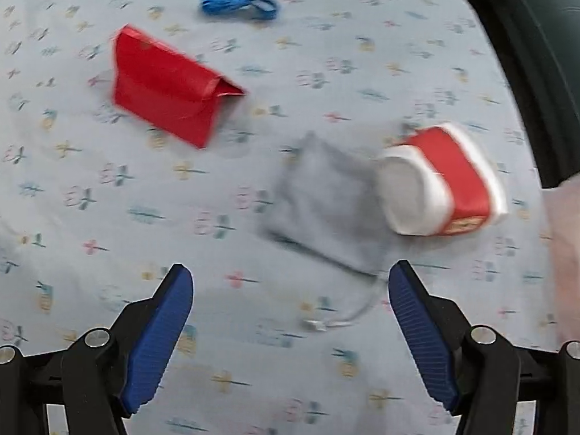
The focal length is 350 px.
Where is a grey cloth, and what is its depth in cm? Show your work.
Pixel: (326, 208)
Opposite edges: (281, 179), (408, 240)
Apparent span = sqrt((408 - 281)^2 + (240 - 179)^2) = 141 px
Physical span ≈ 9.5 cm
Depth = focal length * physical span / apparent span = 350 * 9.5 / 141 = 23.6 cm
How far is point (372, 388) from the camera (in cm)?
18.3
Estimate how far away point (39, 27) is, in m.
0.26
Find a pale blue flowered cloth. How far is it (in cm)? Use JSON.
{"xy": [0, 205], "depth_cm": 19.4}
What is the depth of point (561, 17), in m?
0.55
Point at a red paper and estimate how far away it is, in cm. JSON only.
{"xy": [174, 92], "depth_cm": 21.6}
